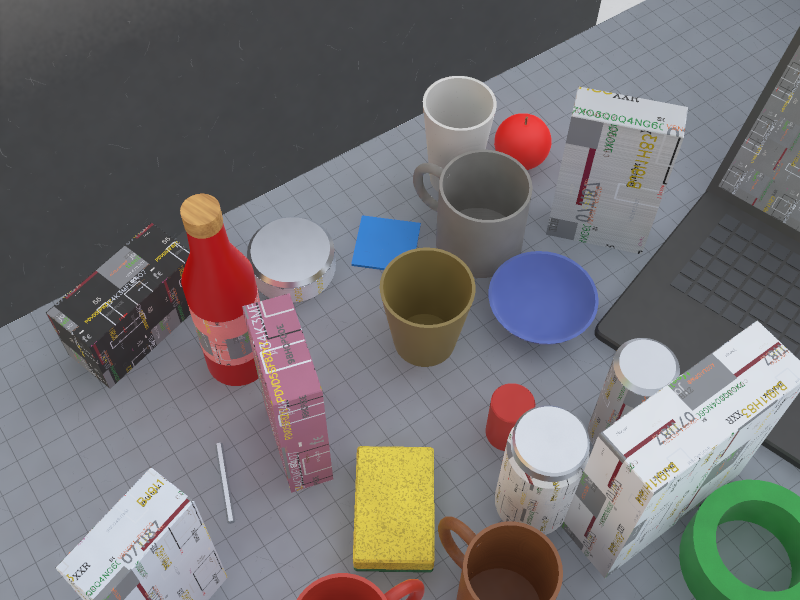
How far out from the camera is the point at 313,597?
0.764 metres

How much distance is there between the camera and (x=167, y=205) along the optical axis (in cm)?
136.9

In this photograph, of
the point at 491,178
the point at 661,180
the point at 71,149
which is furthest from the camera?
the point at 71,149

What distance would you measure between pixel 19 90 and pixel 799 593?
0.896 meters

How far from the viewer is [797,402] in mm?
936

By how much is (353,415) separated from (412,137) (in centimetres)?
33.9

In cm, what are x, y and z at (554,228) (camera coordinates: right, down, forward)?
(15.6, -7.2, 103.7)

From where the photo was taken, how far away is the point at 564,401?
37.33 inches

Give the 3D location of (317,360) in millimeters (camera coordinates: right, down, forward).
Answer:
(-78, 57, 969)

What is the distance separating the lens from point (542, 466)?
0.771m

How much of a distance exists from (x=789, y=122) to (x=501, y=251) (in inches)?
12.28

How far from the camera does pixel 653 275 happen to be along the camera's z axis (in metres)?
1.009

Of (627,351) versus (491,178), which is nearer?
(627,351)

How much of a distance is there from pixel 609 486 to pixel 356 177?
0.471m

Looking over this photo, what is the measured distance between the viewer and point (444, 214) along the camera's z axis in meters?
0.970

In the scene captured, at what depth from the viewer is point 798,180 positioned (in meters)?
1.016

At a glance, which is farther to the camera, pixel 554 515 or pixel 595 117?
pixel 595 117
